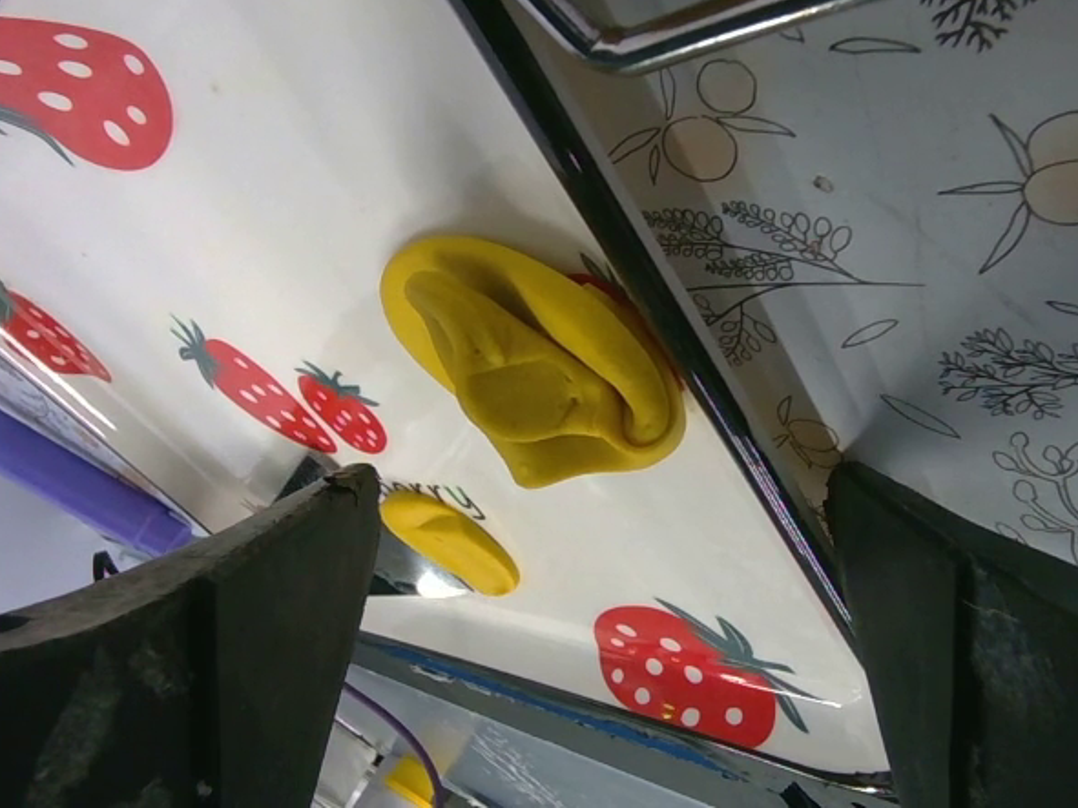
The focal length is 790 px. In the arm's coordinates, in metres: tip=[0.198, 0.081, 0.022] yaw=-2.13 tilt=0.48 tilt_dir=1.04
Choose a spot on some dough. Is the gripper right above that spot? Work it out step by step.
Dough: at (539, 362)
Where the gripper would land: (605, 471)
Gap right in the image ≈ -0.013 m
Gap up in the image ≈ 0.024 m
Image right, in the arm's axes = (cos(yaw), sin(yaw)) = (cos(-2.13), sin(-2.13)) = (-0.531, -0.848)
Image up, in the arm's axes = (-sin(yaw), cos(yaw)) = (0.848, -0.531)
Move = gap right × image right + gap up × image up = -0.013 × (-0.531, -0.848) + 0.024 × (0.848, -0.531) = (0.027, -0.002) m
Goal = tip + move = (0.198, 0.081) + (0.027, -0.002) = (0.225, 0.079) m
Distance to move = √(0.027² + (-0.002)²) = 0.027 m
Lined up (within 0.02 m)? 0.027 ≥ 0.02, so no
